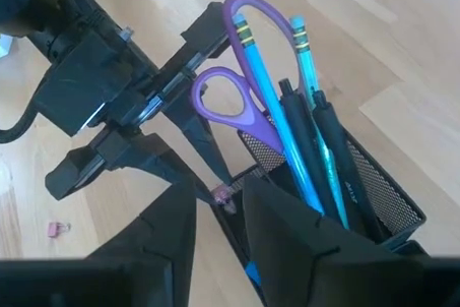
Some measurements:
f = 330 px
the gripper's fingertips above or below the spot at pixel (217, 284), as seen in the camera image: Above.
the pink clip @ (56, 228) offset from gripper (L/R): Left by 16 centimetres.
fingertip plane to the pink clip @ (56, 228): 20 centimetres.
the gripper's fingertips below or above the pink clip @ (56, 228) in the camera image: Above.
